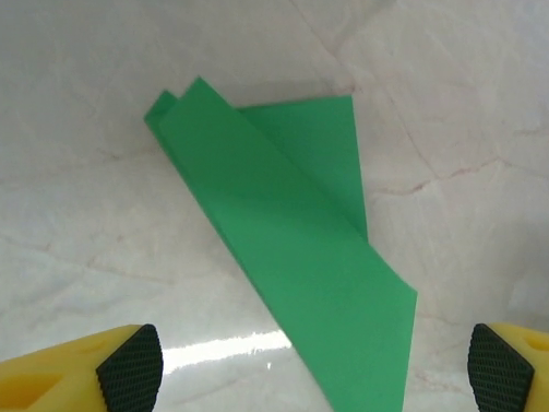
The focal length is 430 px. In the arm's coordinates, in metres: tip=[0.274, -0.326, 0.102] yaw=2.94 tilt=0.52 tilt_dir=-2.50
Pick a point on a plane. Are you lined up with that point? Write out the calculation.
Plane: pixel (296, 237)
Where the gripper would land: (240, 262)
Error right in the picture ≈ 0.023 m
Error up in the picture ≈ 0.009 m
Picture right, in the arm's axes = (cos(yaw), sin(yaw)) = (cos(2.94), sin(2.94)) = (-0.980, 0.200)
Picture up, in the arm's axes = (-sin(yaw), cos(yaw)) = (-0.200, -0.980)
Move = error right × picture right + error up × picture up = 0.023 × (-0.980, 0.200) + 0.009 × (-0.200, -0.980) = (-0.024, -0.004) m
Goal = tip + move = (0.274, -0.326) + (-0.024, -0.004) = (0.250, -0.330) m
Length of the move = √((-0.024)² + (-0.004)²) = 0.024 m
Lined up (within 0.02 m)? 0.024 ≥ 0.02, so no
